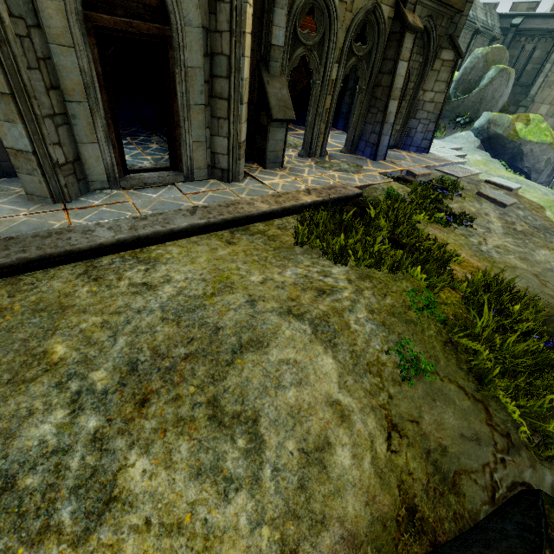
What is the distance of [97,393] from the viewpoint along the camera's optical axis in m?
2.66

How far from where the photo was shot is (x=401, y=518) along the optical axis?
92.3 inches

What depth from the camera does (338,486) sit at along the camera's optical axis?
7.80ft

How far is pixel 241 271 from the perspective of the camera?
4109mm

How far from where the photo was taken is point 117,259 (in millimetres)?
4336

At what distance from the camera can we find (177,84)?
18.3 feet

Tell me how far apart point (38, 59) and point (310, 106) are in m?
6.98

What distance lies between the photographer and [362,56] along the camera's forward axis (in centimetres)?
901

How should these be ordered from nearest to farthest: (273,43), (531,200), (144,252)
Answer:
(144,252) → (273,43) → (531,200)

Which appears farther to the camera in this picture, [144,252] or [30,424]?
[144,252]

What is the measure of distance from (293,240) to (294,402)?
321 centimetres

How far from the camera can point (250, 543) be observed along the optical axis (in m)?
2.22

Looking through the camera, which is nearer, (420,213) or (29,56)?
(29,56)

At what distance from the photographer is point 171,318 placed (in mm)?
3291

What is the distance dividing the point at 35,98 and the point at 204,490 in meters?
5.78

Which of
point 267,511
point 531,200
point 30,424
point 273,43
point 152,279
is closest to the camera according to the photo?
point 267,511

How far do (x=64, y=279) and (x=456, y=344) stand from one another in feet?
17.3

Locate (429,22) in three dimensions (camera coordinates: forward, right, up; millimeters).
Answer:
(9758, 5382, 8980)

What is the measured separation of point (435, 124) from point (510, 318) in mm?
11767

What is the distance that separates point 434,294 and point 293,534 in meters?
3.24

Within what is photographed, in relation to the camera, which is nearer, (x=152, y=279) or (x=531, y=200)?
(x=152, y=279)

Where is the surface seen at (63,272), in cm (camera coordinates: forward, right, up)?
(396, -305, 7)

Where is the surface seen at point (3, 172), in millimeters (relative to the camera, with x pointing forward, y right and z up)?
(5672, -5592, 2136)
